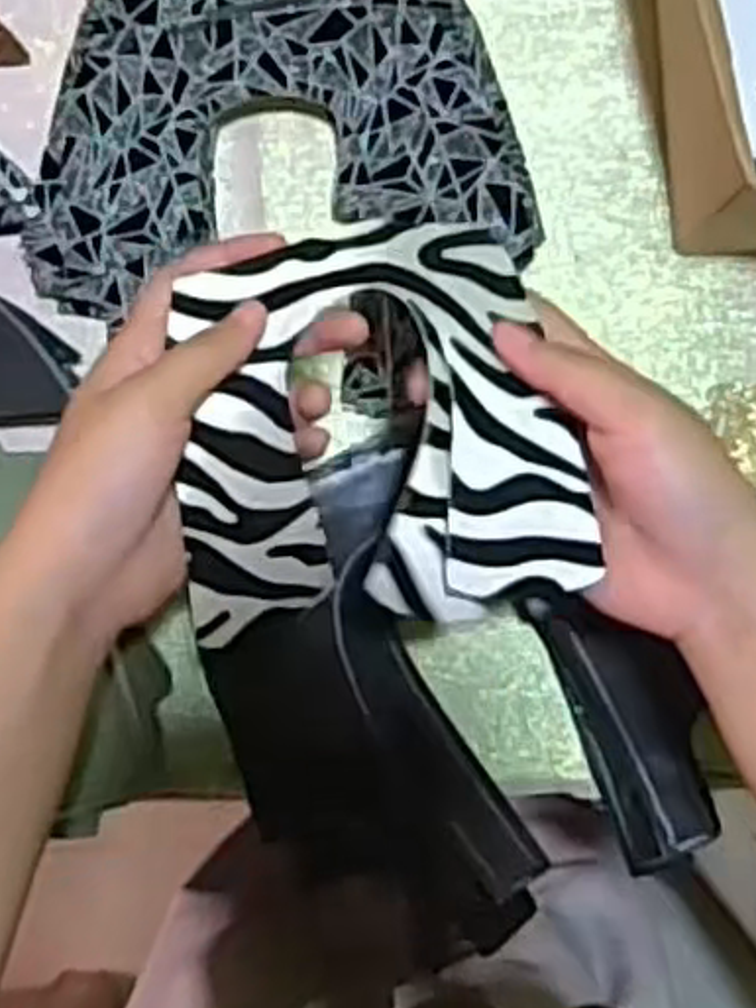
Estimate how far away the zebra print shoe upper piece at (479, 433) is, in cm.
42.8
